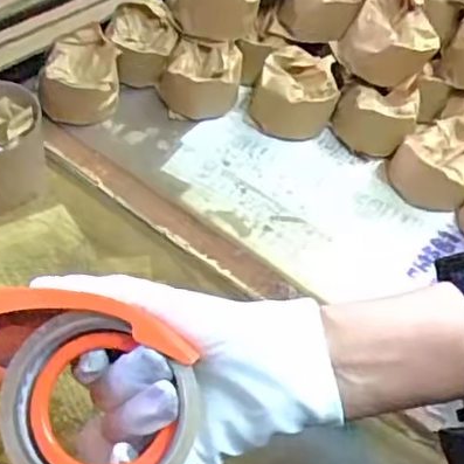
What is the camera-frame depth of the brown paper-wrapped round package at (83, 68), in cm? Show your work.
Edge pixels: (90, 23), (90, 125)
Actual size across the view ≈ 9.7 cm
Size in pixels = 125 - 23 = 102 px
Focal length ≈ 660 px
Distance from the camera = focal length · actual size / size in pixels = 660 · 9.7 / 102 = 62.8 cm
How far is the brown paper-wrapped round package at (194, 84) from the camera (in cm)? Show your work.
Edge pixels: (157, 83), (240, 83)
Actual size across the view ≈ 8.1 cm
Size in pixels = 240 - 157 = 83 px
Distance from the camera = focal length · actual size / size in pixels = 660 · 8.1 / 83 = 64.4 cm
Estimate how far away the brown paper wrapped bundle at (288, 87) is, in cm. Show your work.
Edge pixels: (293, 45), (293, 141)
Actual size across the view ≈ 9.3 cm
Size in pixels = 141 - 45 = 96 px
Distance from the camera = focal length · actual size / size in pixels = 660 · 9.3 / 96 = 63.9 cm
